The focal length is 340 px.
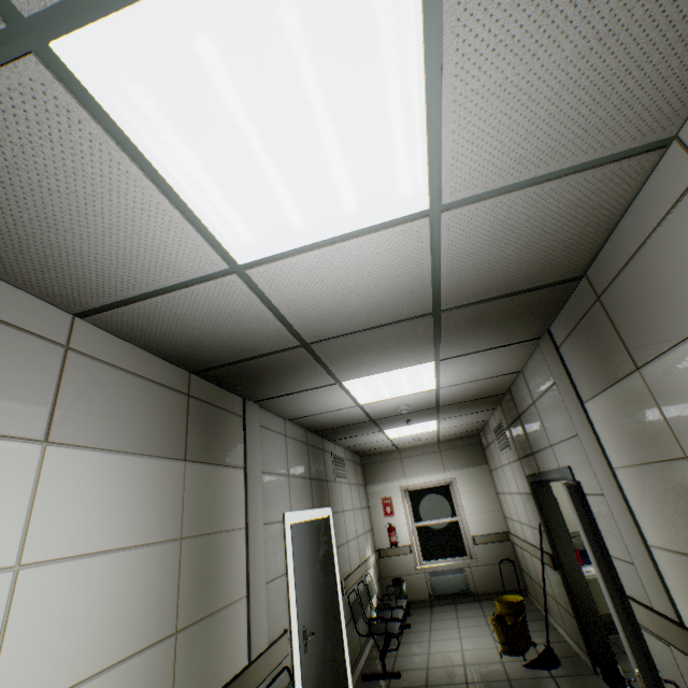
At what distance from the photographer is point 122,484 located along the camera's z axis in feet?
6.42

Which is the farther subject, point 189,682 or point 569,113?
point 189,682

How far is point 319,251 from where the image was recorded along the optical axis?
171cm

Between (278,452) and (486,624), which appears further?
(486,624)

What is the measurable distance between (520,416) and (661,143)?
3.77 m

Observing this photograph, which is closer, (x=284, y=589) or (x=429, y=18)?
(x=429, y=18)

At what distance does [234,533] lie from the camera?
288 cm

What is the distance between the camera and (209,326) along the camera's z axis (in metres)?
2.19

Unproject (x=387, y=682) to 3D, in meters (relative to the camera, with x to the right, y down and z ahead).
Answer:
(0.58, 4.49, 4.57)

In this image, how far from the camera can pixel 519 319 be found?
9.14 ft

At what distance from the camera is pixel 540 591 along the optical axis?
596 cm

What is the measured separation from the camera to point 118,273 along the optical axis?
165 centimetres

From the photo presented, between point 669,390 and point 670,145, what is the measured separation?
1188 mm

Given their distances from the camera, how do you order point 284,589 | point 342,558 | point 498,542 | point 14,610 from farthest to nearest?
point 498,542, point 342,558, point 284,589, point 14,610

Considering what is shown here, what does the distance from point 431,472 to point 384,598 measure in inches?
115

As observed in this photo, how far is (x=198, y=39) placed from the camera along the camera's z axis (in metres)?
0.91

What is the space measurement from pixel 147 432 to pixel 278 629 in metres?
2.38

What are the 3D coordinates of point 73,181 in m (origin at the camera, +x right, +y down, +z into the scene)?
(-0.95, -0.57, 1.21)

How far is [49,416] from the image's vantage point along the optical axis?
1.66 metres

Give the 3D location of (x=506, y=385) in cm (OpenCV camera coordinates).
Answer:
(217, 55, 459)

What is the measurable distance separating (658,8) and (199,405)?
10.3ft

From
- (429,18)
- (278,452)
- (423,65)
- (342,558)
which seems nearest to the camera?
(429,18)

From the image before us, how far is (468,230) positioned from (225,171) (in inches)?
45.9
